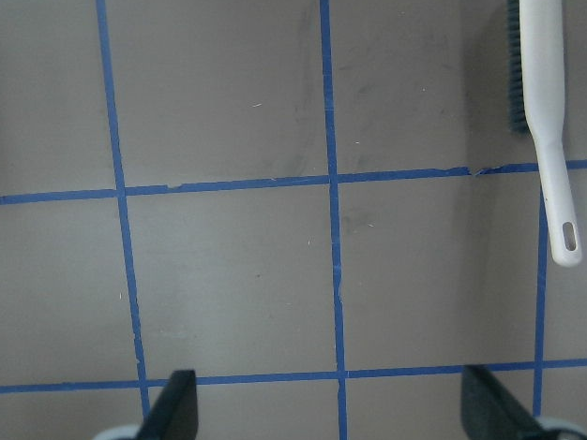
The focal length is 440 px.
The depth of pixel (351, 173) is 19 inches.
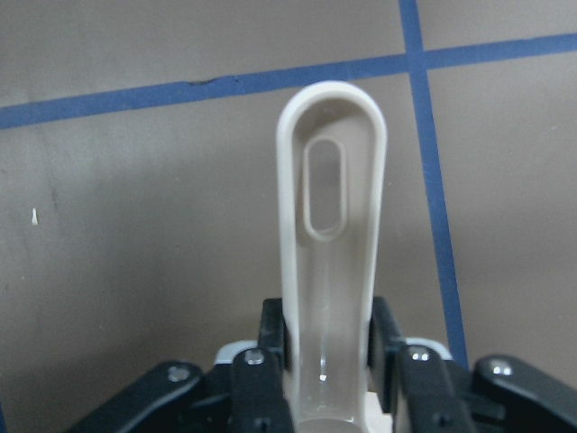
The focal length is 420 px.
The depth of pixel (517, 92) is 9 inches.
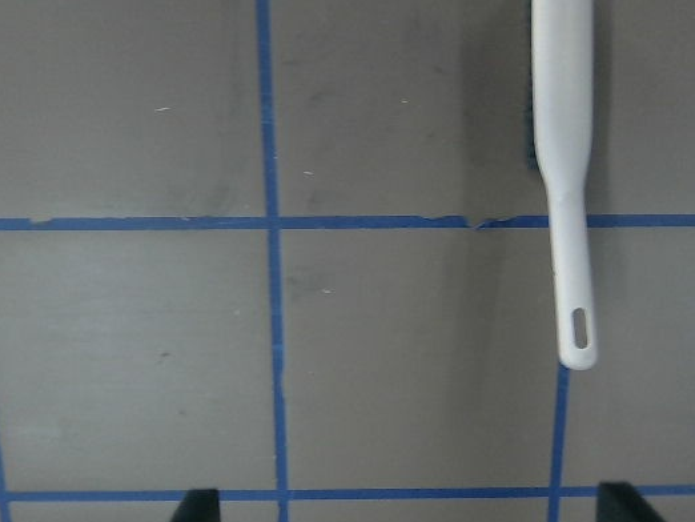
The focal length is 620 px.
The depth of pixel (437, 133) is 19 inches.
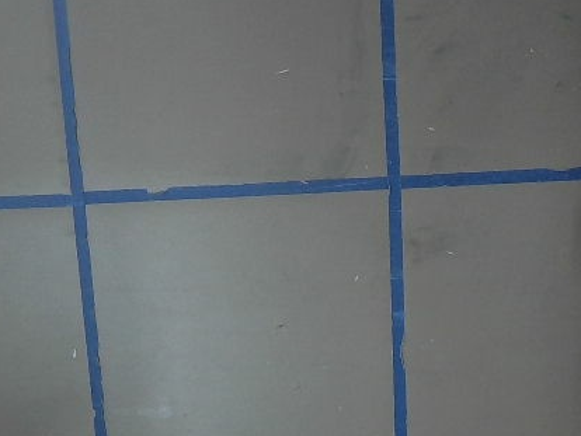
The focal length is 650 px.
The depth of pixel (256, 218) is 20 inches.
